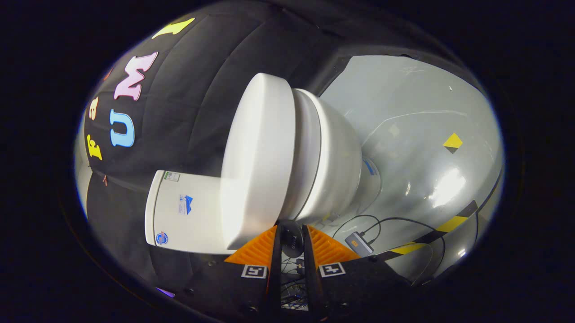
estimated depth of the white ceramic tank at (184, 216) (centimeters): 36.0
estimated depth of the point at (364, 120) (centimeters): 49.9
estimated depth of the point at (182, 116) (centimeters): 59.5
estimated depth of the point at (409, 149) (centimeters): 33.7
estimated depth of the point at (408, 120) (centimeters): 34.2
estimated depth of the point at (191, 230) (centimeters): 34.1
